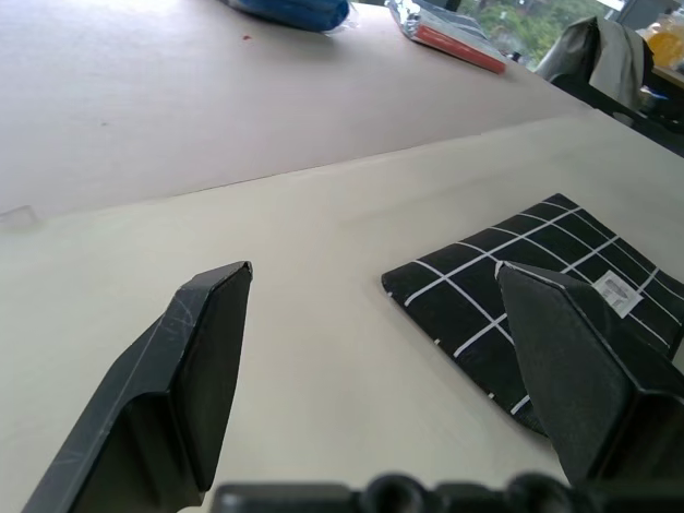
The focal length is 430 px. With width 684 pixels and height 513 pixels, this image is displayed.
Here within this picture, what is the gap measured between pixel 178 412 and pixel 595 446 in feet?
0.211

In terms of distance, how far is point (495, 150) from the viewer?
0.423 metres

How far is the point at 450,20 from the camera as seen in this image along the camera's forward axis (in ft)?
2.223

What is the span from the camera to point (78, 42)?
0.327m

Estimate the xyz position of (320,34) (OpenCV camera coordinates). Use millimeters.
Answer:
(-27, -270, 525)

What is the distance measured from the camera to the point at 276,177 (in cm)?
28.1

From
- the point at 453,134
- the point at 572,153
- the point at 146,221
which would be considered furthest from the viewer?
the point at 572,153

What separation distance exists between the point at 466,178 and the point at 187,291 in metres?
0.317

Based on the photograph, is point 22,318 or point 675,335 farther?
point 675,335

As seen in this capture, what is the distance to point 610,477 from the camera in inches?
2.62

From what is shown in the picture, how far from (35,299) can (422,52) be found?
57.7cm

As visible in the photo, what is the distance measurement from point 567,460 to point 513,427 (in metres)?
0.134

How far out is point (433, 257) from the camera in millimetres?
258

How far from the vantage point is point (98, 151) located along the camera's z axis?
24.9 cm

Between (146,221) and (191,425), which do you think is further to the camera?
(146,221)

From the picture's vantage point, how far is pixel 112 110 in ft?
0.919

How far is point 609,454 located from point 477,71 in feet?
2.137

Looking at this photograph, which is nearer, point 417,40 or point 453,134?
point 453,134

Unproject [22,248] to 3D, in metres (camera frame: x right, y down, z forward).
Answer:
(-0.141, -0.004, 0.188)

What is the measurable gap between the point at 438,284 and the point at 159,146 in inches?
7.41

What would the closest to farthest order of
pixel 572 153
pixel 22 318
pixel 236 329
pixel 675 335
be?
pixel 236 329
pixel 22 318
pixel 675 335
pixel 572 153

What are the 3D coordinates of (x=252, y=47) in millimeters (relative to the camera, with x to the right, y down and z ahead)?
(-89, -207, 428)

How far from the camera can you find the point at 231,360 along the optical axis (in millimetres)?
84
